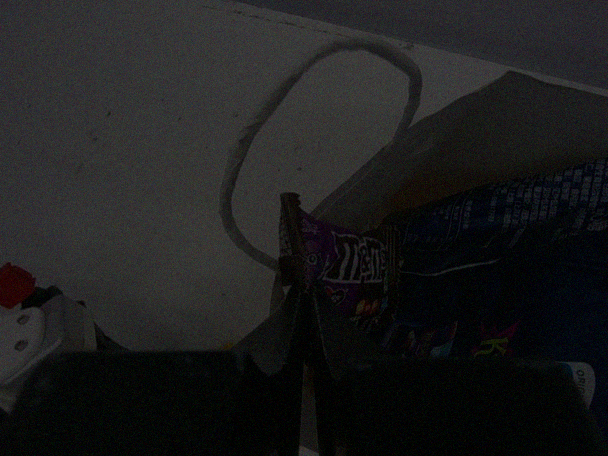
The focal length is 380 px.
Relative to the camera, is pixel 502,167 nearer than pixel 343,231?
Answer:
no
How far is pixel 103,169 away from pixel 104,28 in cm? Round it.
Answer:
20 cm
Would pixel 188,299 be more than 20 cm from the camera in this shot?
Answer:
yes
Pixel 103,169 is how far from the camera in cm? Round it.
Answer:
46 cm
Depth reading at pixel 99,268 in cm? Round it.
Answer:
43 cm
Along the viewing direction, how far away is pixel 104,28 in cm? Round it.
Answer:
50 cm
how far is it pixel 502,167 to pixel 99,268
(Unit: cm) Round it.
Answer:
42 cm
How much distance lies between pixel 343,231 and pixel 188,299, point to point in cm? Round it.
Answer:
31 cm
